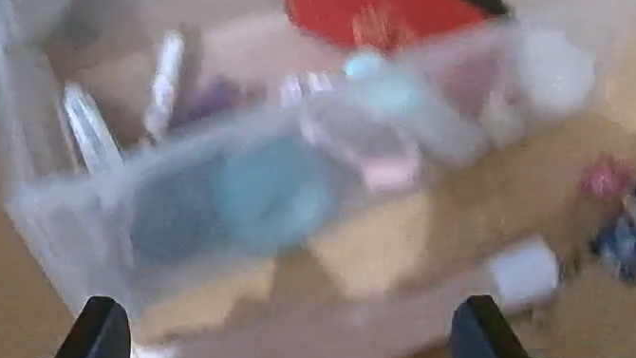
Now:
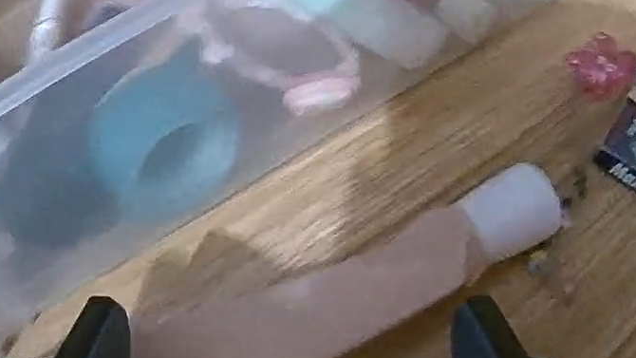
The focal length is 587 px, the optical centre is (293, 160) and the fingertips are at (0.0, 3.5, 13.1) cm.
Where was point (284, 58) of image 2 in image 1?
[361, 143]
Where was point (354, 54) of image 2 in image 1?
[414, 146]
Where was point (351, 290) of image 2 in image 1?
[396, 319]
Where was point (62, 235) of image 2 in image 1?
[187, 252]
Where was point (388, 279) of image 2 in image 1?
[434, 309]
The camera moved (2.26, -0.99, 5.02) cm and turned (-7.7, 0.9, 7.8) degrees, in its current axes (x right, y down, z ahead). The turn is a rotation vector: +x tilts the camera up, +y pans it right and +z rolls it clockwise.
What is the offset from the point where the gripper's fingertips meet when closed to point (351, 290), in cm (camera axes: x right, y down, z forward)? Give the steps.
In image 1: (396, 319)
Lens distortion: small
With the camera's turn undone = (396, 319) rotated by (7.7, -0.9, -7.8) degrees = (399, 222)
Parallax in y = 222 - 290 = -68 px
Pixels from centre = 222 - 160 = 62 px
Depth = (focal length * move down - pixels from centre * move ahead) / parallax = (587 * (-0.99) - 62 * 5.02) / (-68) = (-581.13 - 311.24) / (-68) = -892.37 / (-68) = 13.1 cm
Right of the camera = (x - centre x) * depth / focal length = (351 - 293) * 13.1 / 587 = 1.3 cm
Down from the camera = (y - centre y) * depth / focal length = (290 - 160) * 13.1 / 587 = 2.9 cm
Offset = (right, down, depth) - fingertips = (1.3, 2.9, 13.1) - (0.0, 3.5, 13.1) = (1.3, -0.6, 0.0) cm
Would closing now pinch that exact spot? yes
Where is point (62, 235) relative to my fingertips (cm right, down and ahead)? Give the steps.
In image 1: (187, 252)
Lens distortion: too large to triangulate
Estimated depth: about 13.4 cm
Right of the camera: about -5.6 cm
Down from the camera: about 1.8 cm
Offset = (right, down, depth) - fingertips = (-5.6, 1.8, 13.4) - (0.0, 3.5, 13.1) = (-5.6, -1.7, 0.3) cm
Would closing now pinch that exact spot? no
